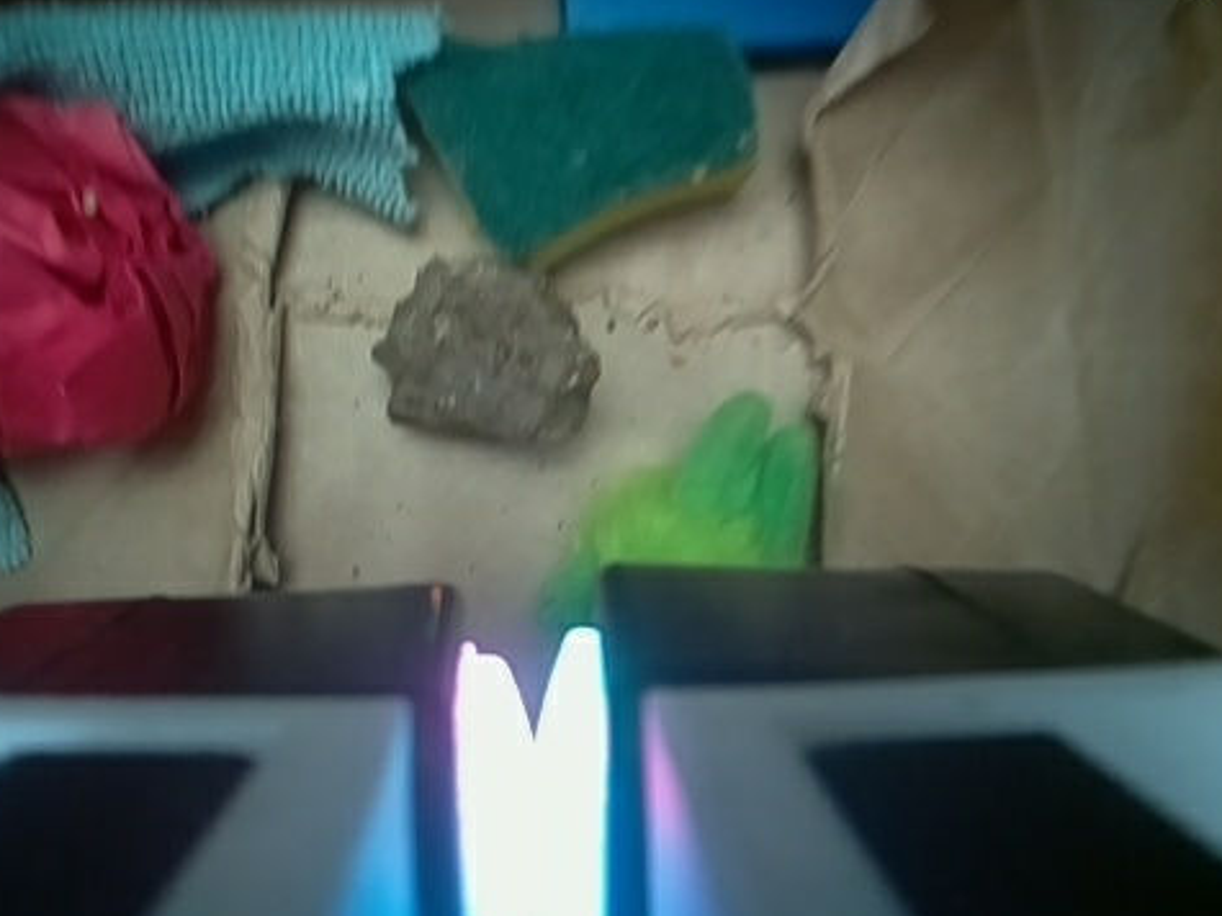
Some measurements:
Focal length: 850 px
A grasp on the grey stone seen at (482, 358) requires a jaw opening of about 3.8 cm.
